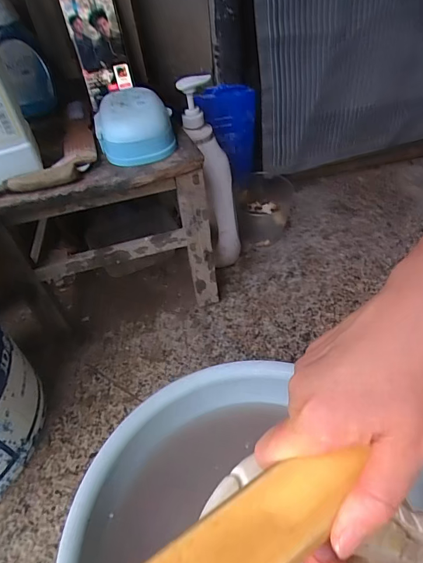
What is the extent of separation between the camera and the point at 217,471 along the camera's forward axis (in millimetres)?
406

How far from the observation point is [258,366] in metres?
0.43

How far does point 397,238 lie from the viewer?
726mm

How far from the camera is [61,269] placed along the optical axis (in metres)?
0.53

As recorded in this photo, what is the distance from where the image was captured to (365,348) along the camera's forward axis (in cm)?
19.2

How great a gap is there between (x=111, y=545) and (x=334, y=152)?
77.2 cm

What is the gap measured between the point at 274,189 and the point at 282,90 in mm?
191

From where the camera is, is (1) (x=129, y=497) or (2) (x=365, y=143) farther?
(2) (x=365, y=143)

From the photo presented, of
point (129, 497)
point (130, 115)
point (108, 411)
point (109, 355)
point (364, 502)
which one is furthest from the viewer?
point (109, 355)

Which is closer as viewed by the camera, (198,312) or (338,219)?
(198,312)

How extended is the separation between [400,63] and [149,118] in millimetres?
649

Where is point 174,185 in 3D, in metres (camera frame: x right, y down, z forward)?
(-0.047, -0.122, 0.495)

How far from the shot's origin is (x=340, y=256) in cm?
71.3

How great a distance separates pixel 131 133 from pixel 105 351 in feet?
1.10

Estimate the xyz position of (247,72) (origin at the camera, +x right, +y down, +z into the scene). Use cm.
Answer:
(6.4, -37.1, 69.0)

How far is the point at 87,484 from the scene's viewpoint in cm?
36.9

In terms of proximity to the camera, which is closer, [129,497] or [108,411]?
[129,497]

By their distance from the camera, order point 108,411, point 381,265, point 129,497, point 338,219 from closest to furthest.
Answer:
point 129,497, point 108,411, point 381,265, point 338,219

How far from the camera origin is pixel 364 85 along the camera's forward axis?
2.767ft

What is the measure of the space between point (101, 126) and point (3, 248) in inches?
7.70

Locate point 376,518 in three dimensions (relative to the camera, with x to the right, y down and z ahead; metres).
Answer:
(0.070, 0.101, 0.166)

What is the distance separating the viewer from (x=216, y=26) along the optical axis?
0.65 meters

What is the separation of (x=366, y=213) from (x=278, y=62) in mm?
335
